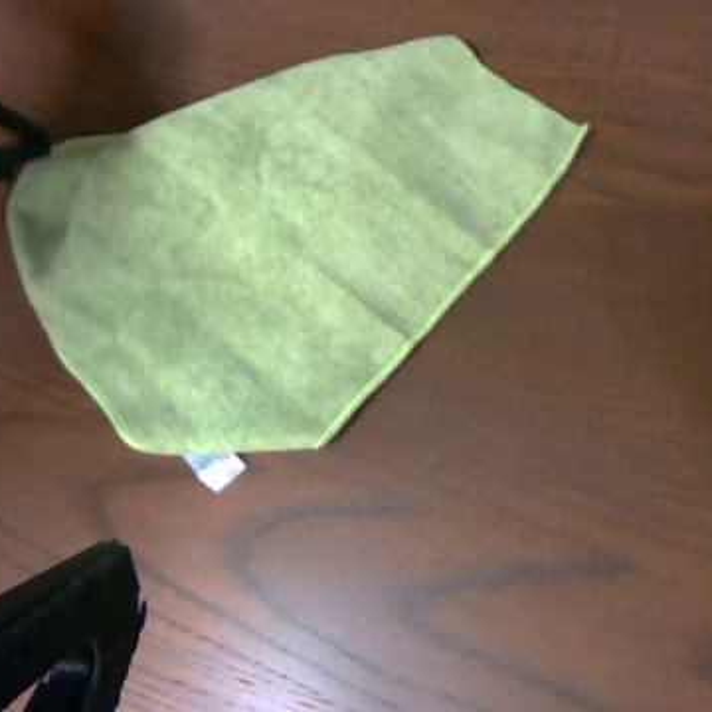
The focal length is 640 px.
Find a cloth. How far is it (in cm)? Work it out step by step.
Position in the image: (254, 240)
Opposite edges: (52, 340), (562, 173)
Apparent span = sqrt((562 - 52)**2 + (340 - 173)**2) = 537 px
Physical span ~ 31.6 cm
Depth = focal length * physical span / apparent span = 640 * 31.6 / 537 = 37.7 cm
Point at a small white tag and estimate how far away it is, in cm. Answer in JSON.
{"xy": [218, 467], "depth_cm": 34.9}
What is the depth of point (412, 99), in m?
0.378
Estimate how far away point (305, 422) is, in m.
0.340
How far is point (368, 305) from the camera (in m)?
0.354
